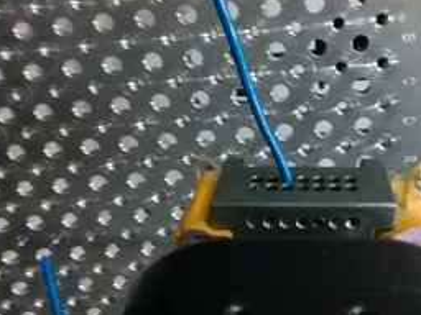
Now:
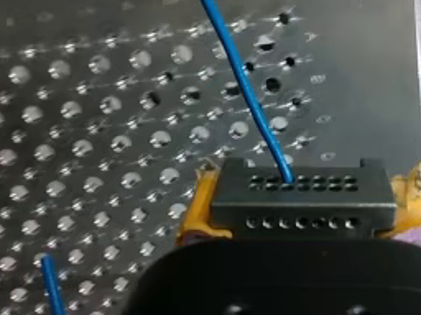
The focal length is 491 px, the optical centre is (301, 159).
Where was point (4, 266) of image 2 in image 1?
[68, 222]
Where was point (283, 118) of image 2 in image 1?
[368, 79]
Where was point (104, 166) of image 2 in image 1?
[179, 122]
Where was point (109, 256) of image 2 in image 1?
[176, 217]
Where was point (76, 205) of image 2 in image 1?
[147, 162]
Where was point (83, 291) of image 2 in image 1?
[146, 251]
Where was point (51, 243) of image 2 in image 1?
[119, 200]
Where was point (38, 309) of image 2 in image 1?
[99, 268]
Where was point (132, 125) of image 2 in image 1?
[211, 80]
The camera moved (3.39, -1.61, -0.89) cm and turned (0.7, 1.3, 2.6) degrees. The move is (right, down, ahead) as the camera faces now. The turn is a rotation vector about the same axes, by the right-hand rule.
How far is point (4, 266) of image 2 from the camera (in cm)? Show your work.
Match in image 1: (68, 222)
Lens distortion: small
Without the rotation = (68, 222) rotated by (-0.7, -1.3, -2.6) degrees = (57, 240)
Parallax in x = 57 - 4 = 53 px
Pixels from centre = 57 - 301 = -244 px
Depth = (focal length * move right - pixels from centre * move ahead) / parallax = (491 * 3.39 - (-244) * (-0.89)) / 53 = (1664.49 - 217.16) / 53 = 1447.33 / 53 = 27.3 cm
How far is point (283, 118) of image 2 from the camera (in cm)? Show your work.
Match in image 1: (368, 79)
Lens distortion: small
Without the rotation = (368, 79) rotated by (-0.7, -1.3, -2.6) degrees = (353, 83)
Parallax in x = 353 - 283 = 70 px
Pixels from centre = 353 - 301 = 52 px
Depth = (focal length * move right - pixels from centre * move ahead) / parallax = (491 * 3.39 - 52 * (-0.89)) / 70 = (1664.49 - (-46.28)) / 70 = 1710.77 / 70 = 24.4 cm
